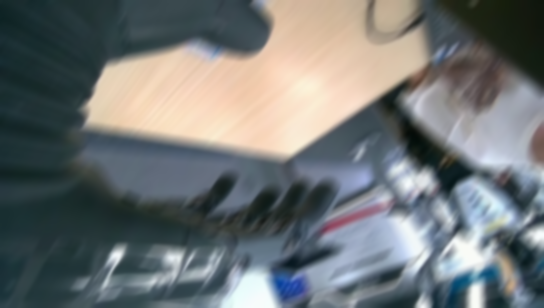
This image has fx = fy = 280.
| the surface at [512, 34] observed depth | 225 mm |
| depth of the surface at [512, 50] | 226 mm |
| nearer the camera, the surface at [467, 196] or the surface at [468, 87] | the surface at [468, 87] |
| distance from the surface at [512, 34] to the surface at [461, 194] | 1782 mm |
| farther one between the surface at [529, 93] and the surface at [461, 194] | the surface at [461, 194] |
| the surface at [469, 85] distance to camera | 724 mm |
